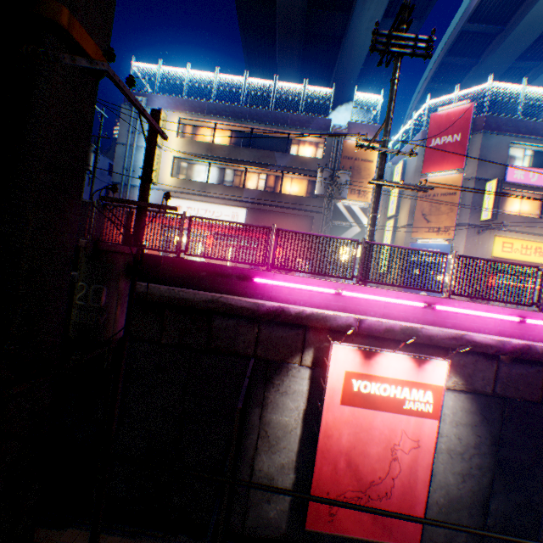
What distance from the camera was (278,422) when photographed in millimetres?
6945

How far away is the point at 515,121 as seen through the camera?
17.3 meters

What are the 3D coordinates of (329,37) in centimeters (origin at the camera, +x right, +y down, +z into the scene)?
(605, -2435, 2828)

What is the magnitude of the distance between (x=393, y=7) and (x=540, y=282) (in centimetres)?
2960

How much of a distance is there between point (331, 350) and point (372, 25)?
3139cm

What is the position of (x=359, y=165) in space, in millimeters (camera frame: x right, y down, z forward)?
(6479, -7793, 20031)

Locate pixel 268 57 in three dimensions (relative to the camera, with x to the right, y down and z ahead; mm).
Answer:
(-353, -25497, 32312)

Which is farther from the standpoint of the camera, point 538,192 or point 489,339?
point 538,192

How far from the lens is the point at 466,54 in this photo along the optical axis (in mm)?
26656

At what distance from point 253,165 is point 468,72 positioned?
27.0 m

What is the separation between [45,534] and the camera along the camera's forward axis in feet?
21.5

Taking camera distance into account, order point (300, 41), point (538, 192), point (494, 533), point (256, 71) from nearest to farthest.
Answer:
point (494, 533)
point (538, 192)
point (300, 41)
point (256, 71)

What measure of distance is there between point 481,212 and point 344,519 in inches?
738

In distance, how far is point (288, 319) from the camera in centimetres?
670

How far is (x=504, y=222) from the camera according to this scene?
57.2 feet

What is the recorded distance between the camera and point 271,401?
6.93 metres

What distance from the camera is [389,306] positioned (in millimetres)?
7160

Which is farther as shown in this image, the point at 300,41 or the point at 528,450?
the point at 300,41

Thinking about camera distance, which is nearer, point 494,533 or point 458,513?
point 494,533

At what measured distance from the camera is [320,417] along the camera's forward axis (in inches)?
247

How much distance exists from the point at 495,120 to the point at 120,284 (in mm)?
23351

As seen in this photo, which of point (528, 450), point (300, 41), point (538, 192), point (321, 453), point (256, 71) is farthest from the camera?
point (256, 71)

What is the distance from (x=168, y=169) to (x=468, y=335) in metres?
21.0
